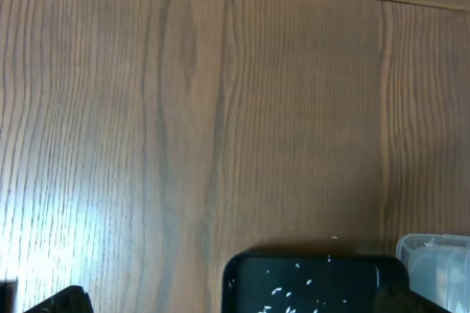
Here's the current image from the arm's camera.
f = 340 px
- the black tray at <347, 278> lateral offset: Right by 13 cm
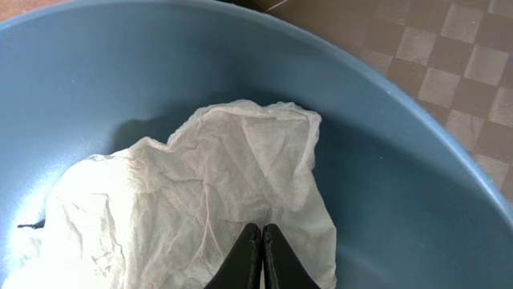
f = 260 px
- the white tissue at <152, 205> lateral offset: Left by 4 cm
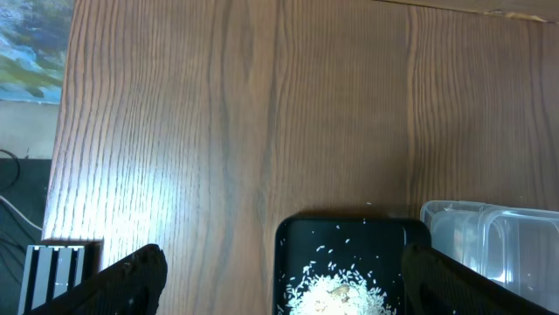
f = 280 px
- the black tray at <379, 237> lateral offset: Right by 13 cm
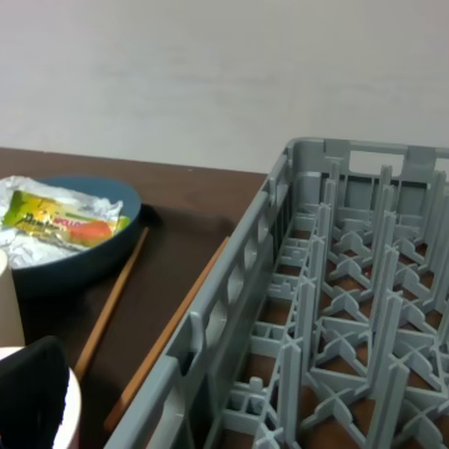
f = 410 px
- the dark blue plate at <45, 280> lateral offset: Left by 19 cm
